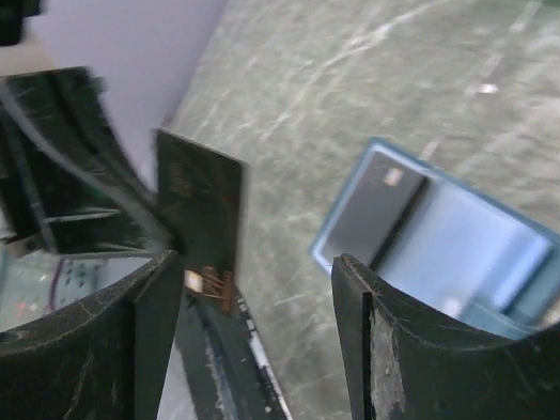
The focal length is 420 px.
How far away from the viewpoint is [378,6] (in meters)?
0.349

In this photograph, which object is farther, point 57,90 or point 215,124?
point 215,124

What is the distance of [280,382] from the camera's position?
33.0cm

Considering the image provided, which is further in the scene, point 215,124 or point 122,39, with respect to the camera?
point 122,39

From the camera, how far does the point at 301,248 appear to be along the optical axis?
35.1cm

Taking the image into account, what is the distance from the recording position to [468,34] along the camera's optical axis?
26.9cm

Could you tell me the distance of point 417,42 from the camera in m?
0.305

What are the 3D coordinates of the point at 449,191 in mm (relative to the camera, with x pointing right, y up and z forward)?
(97, 10, 242)

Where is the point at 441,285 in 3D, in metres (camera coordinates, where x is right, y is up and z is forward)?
(0.087, -0.041, 0.227)

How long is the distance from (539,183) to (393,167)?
88 millimetres

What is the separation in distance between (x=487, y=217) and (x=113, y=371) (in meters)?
0.196

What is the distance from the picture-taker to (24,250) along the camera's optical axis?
0.229 m

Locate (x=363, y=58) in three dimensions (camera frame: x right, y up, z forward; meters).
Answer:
(0.069, 0.126, 0.348)

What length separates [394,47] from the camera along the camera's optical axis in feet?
1.058

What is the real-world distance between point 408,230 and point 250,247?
19.3 cm

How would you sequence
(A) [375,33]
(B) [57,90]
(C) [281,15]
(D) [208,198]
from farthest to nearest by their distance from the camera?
1. (C) [281,15]
2. (A) [375,33]
3. (B) [57,90]
4. (D) [208,198]

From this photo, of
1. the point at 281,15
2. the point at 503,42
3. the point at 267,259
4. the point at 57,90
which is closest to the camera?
the point at 57,90

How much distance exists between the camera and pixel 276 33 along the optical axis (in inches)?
19.22

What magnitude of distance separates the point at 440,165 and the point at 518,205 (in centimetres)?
5.6

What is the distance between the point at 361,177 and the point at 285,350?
148mm

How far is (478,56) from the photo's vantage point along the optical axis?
26.0 cm

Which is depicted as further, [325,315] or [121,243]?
[325,315]

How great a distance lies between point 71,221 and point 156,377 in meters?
0.147
